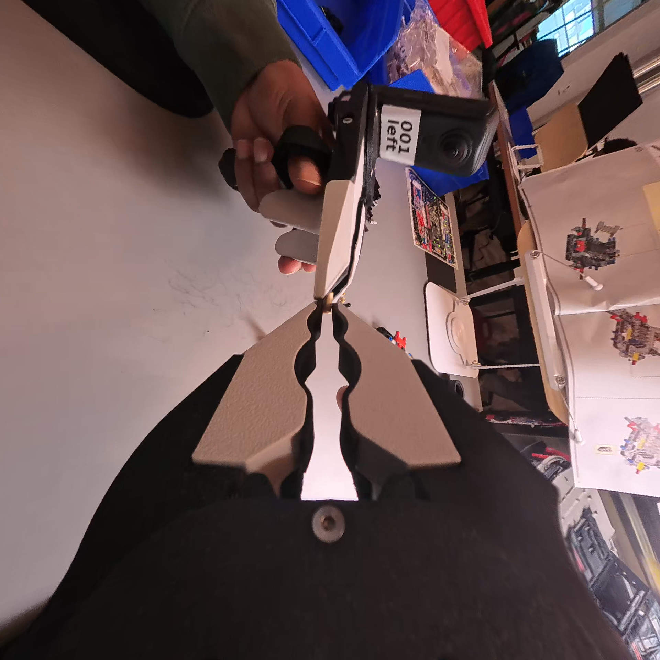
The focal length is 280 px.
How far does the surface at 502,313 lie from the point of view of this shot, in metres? In camera coordinates, the surface at 502,313 has a depth of 2.311 m.
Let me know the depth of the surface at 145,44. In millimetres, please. Seen from the camera, the surface at 145,44 lies at a depth of 206 mm.
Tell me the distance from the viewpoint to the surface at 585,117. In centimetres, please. The surface at 585,117 is at a depth of 151.8 cm.
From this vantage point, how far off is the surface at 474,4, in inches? The surface at 474,4 sits 22.6 in from the camera.
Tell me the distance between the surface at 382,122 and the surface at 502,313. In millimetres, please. The actual distance between the surface at 382,122 and the surface at 502,313 is close to 2525 mm.
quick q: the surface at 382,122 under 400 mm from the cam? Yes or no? Yes.
